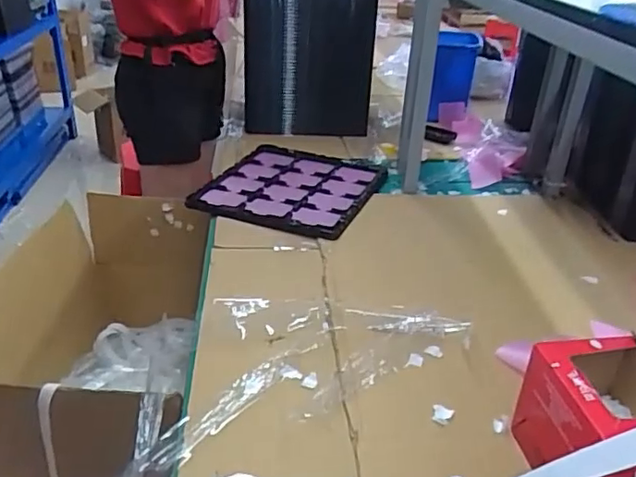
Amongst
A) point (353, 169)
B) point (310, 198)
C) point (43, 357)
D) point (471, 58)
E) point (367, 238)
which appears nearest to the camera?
point (367, 238)

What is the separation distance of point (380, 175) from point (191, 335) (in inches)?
22.97

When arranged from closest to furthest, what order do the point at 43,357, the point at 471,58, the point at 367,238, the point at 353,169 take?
the point at 367,238
the point at 353,169
the point at 43,357
the point at 471,58

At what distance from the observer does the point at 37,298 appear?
1.470 m

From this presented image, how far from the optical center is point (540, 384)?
63.2cm

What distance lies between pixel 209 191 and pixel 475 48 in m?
0.905

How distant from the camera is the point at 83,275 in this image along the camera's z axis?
1.456 meters

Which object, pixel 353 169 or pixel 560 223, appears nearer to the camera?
pixel 560 223

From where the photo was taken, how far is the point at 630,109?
108.1 cm

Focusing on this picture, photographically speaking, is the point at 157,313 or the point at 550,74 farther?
the point at 157,313

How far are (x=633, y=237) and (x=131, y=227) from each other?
1.107 metres

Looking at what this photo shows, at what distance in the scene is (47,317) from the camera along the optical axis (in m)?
1.482

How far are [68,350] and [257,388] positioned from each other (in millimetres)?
928

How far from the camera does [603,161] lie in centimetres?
117.9

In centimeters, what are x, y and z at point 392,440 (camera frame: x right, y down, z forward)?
(8.9, 24.1, 69.4)

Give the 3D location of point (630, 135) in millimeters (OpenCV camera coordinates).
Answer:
(590, -194, 1099)

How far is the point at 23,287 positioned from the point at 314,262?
0.860m

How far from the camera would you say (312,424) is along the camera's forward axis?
702mm

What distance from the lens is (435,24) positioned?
1189 millimetres

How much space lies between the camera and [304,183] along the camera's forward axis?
4.172 ft

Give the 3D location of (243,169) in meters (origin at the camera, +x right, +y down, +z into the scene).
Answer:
(-0.167, -0.154, 1.306)

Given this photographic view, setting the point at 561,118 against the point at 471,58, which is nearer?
the point at 561,118

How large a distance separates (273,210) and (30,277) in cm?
71.3
